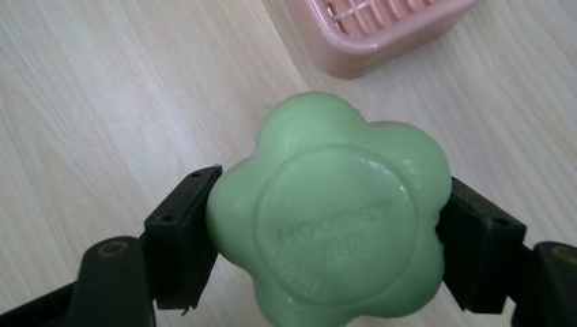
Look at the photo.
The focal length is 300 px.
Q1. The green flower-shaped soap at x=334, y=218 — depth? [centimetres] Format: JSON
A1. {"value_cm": 6.8}

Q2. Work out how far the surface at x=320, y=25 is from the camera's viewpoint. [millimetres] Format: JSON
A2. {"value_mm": 127}

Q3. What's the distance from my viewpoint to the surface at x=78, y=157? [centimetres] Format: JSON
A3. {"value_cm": 16.2}

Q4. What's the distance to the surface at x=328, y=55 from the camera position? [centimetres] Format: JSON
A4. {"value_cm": 13.8}

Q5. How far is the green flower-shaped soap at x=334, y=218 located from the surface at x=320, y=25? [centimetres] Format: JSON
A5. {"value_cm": 9.4}

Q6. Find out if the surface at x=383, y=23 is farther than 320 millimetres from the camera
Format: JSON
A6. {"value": false}

